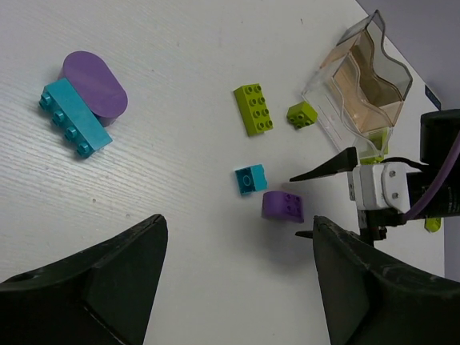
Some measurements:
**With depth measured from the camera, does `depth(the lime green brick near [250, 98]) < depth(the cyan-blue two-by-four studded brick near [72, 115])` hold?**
no

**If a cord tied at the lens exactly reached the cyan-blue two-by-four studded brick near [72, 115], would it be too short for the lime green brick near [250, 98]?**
yes

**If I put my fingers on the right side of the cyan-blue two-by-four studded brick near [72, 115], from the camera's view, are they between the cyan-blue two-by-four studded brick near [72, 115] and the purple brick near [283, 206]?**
yes

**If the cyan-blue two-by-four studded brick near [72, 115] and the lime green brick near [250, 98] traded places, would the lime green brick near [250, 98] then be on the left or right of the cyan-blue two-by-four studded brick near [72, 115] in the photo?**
left

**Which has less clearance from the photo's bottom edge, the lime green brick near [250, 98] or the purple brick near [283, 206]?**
the purple brick

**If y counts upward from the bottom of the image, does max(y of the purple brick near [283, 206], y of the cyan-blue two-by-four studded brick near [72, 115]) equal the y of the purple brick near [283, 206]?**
no

